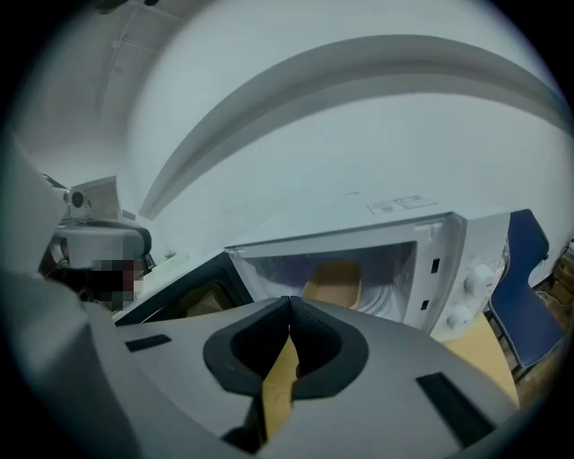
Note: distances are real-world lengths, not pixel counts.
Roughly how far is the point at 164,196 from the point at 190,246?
564 millimetres

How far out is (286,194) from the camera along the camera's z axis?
0.590 meters

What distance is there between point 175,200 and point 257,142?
935mm

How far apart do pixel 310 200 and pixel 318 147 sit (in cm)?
21.6

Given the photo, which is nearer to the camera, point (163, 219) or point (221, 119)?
point (221, 119)

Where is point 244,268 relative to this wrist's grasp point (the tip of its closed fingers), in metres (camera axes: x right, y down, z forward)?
(-0.083, 0.027, 0.156)

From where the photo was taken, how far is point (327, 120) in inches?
16.68

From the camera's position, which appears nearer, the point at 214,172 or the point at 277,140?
the point at 277,140

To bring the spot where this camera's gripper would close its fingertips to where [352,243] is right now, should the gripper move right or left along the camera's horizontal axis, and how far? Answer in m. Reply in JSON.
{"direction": "right", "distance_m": 0.087}

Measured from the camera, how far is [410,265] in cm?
15.4

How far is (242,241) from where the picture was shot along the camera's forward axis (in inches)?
9.73

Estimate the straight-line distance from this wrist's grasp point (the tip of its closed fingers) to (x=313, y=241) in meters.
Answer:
0.091

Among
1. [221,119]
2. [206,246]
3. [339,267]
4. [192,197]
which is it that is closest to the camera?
[339,267]

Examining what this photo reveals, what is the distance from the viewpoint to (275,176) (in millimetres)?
578

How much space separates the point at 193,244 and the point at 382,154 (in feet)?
4.642

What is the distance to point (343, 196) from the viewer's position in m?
0.504

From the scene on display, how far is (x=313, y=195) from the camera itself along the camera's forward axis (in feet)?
1.806

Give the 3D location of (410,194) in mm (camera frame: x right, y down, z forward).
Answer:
(230, -65, 201)

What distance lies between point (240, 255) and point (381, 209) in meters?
0.256

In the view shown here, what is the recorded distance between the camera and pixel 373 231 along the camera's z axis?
14.5 centimetres

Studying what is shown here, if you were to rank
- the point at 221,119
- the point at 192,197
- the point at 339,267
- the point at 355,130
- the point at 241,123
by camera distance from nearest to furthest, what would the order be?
the point at 339,267 < the point at 355,130 < the point at 221,119 < the point at 241,123 < the point at 192,197

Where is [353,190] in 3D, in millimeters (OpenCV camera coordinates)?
(253, -151, 484)

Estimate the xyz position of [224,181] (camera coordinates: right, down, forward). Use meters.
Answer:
(-0.355, -0.267, 0.691)

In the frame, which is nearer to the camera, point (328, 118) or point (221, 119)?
point (328, 118)

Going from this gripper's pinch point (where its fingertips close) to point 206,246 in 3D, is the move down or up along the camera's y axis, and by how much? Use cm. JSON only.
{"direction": "down", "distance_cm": 8.0}

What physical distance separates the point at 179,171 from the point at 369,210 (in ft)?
3.921

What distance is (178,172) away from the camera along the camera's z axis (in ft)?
2.687
